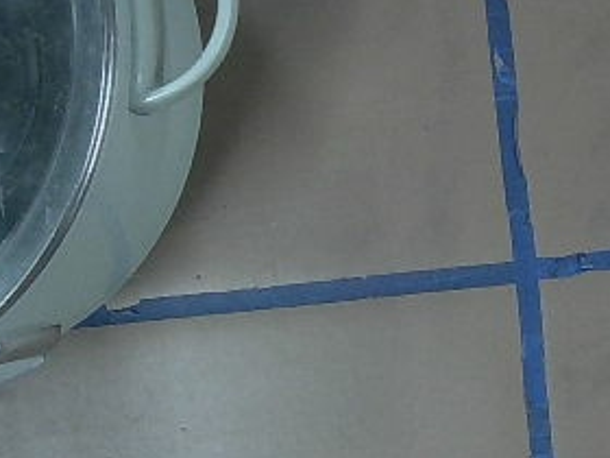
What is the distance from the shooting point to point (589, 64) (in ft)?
1.414

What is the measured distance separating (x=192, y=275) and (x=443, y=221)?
115 mm

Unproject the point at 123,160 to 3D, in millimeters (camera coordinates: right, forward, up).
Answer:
(-60, 341, 23)

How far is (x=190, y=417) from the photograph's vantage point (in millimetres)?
461

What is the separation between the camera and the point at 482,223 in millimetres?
440

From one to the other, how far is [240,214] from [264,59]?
2.72 inches

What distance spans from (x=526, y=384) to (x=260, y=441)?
0.122 m

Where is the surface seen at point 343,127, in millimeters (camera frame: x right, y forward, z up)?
(17, 446, 45)

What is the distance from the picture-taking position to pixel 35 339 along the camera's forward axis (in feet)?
1.239

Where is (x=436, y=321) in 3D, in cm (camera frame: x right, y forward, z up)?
(5.9, 44.5, -4.1)

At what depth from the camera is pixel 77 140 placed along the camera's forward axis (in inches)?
12.86

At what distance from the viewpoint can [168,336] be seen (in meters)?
0.460

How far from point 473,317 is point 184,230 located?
0.135 m

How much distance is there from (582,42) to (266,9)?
0.139 metres

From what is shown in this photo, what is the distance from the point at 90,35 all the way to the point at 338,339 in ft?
0.611

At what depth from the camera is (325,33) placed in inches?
17.51

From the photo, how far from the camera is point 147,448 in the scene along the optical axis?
464 mm

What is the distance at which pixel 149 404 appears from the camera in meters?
0.463
